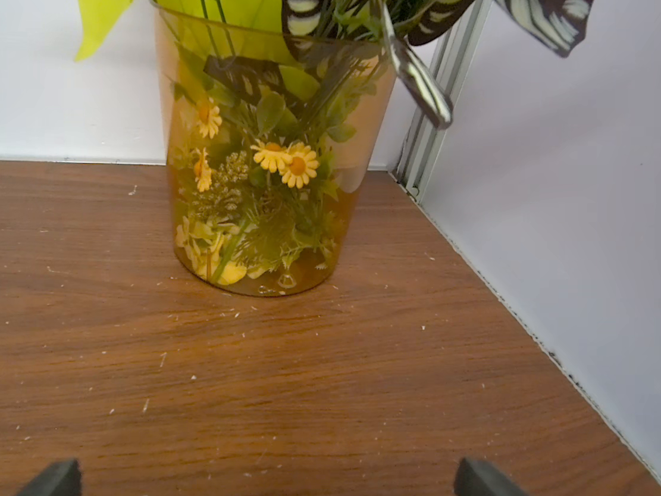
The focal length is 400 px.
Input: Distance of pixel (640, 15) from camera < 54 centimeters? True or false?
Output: true
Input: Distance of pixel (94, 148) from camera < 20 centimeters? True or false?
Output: false
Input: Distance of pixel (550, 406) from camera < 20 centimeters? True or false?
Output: false
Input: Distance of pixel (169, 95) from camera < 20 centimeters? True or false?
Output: false
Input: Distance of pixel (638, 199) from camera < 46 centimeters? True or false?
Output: true
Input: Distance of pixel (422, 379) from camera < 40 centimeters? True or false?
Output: true
